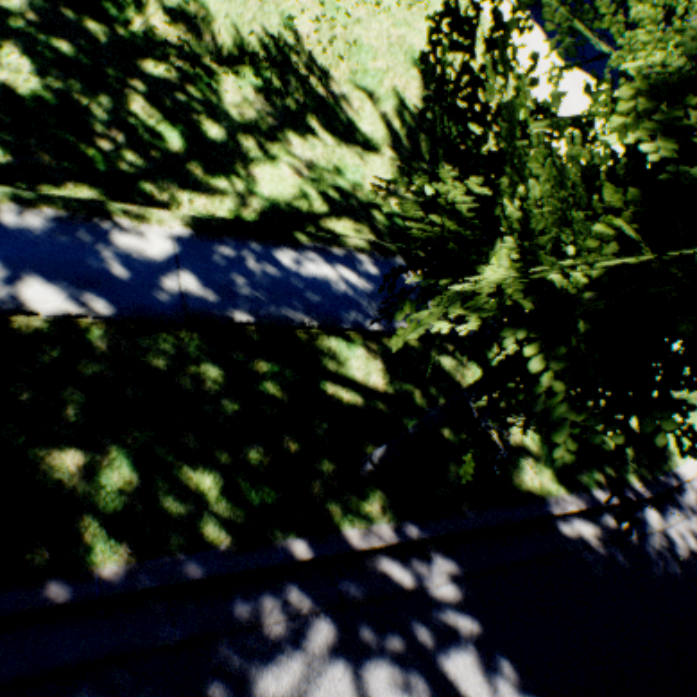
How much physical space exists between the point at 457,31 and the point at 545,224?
3.65ft

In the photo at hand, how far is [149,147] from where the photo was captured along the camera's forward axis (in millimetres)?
6079

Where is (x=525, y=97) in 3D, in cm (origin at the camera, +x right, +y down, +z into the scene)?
(61, -88, 203)

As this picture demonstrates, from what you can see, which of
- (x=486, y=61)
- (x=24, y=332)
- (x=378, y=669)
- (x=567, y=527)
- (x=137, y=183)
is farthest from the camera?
(x=567, y=527)

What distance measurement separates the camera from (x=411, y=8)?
1065 centimetres

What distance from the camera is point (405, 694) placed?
452cm

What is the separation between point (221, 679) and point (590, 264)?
133 inches

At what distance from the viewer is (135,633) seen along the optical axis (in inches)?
145

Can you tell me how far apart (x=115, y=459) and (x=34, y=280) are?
5.45ft

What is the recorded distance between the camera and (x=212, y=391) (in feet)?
15.7

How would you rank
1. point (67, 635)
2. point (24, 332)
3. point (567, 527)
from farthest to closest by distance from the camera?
1. point (567, 527)
2. point (24, 332)
3. point (67, 635)

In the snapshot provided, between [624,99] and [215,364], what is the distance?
12.1ft

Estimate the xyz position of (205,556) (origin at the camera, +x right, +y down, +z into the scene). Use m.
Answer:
(-1.03, 1.45, 4.07)

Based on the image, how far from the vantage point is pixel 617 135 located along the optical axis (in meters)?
2.20

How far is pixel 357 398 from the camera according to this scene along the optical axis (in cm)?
564

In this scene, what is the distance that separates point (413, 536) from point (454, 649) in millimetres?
873

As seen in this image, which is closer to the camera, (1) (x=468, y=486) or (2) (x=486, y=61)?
(2) (x=486, y=61)

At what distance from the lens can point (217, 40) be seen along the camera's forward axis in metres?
7.60

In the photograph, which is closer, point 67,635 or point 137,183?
point 67,635

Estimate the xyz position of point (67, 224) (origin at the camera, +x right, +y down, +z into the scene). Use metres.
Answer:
(-2.56, -1.13, 4.84)

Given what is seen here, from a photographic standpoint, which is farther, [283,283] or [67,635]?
[283,283]

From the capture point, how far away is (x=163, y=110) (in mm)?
6478

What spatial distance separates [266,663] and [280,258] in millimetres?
3738
